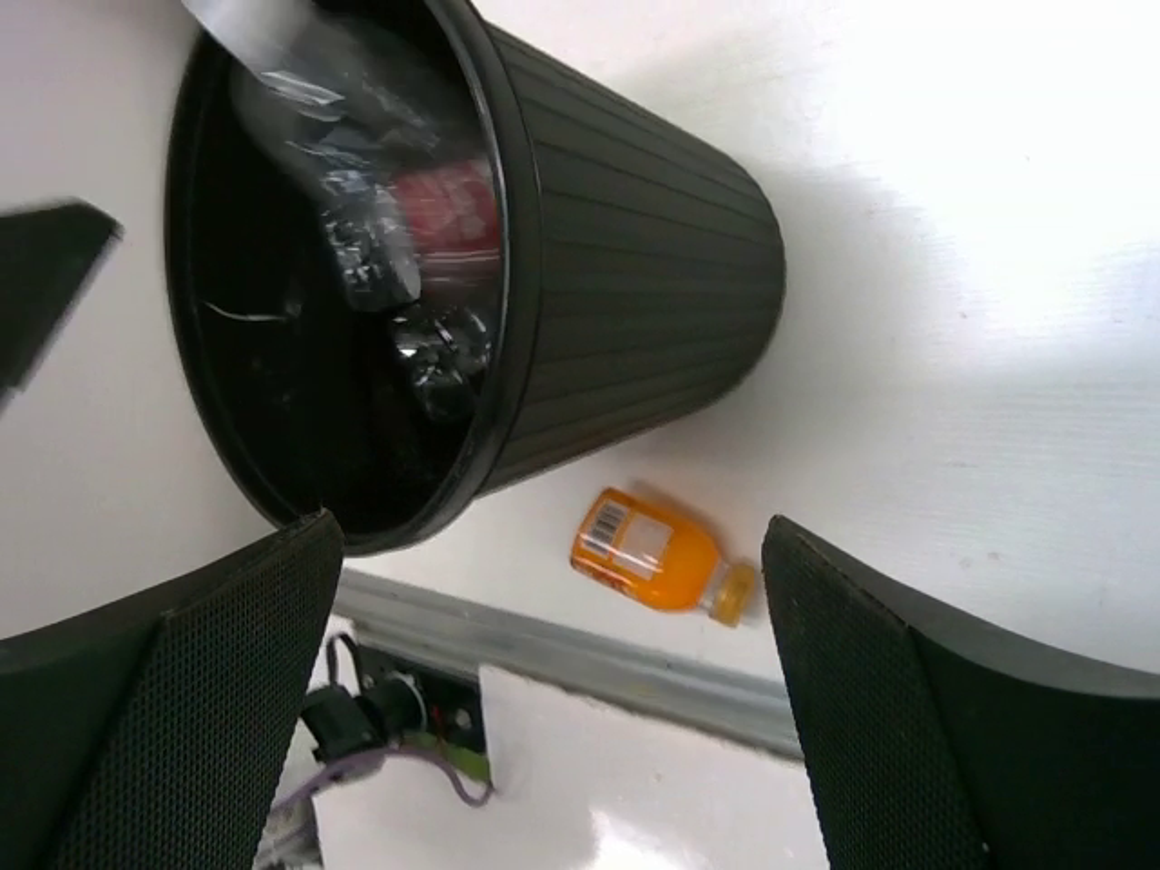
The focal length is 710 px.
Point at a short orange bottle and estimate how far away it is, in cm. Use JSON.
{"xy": [638, 548], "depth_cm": 45.4}
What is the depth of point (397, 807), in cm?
78.8
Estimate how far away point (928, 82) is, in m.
0.368
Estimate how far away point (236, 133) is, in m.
0.335
